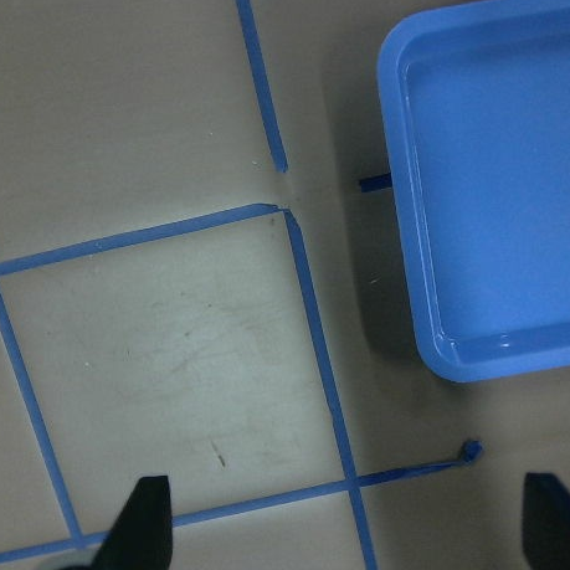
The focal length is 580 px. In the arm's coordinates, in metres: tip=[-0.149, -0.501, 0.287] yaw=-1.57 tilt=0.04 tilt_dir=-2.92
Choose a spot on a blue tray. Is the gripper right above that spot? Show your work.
Blue tray: at (540, 111)
Where the gripper would land: (320, 291)
Error right in the image ≈ 0.165 m
Error up in the image ≈ 0.134 m
Image right, in the arm's axes = (cos(yaw), sin(yaw)) = (cos(-1.57), sin(-1.57)) = (0.001, -1.000)
Image up, in the arm's axes = (-sin(yaw), cos(yaw)) = (1.000, 0.001)
Move = error right · image right + error up · image up = 0.165 · (0.001, -1.000) + 0.134 · (1.000, 0.001) = (0.134, -0.165) m
Goal = tip + move = (-0.149, -0.501) + (0.134, -0.165) = (-0.015, -0.666) m
Length of the move = √(0.134² + (-0.165)²) = 0.213 m
Lined up (within 0.02 m)? 0.213 ≥ 0.02, so no
